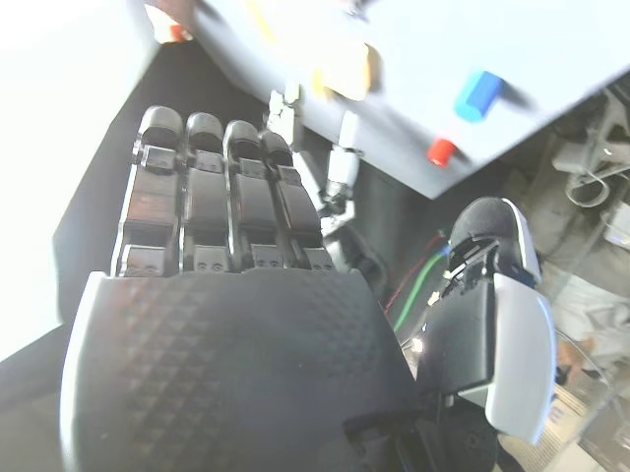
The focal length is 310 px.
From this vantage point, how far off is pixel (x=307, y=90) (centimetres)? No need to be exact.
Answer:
57 centimetres
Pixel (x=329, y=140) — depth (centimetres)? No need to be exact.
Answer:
80 centimetres
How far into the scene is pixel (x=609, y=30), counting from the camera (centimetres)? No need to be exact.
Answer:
19 centimetres
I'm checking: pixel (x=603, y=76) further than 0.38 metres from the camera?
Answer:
no
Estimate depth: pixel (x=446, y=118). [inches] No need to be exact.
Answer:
16 inches
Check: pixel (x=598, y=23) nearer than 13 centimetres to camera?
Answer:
no
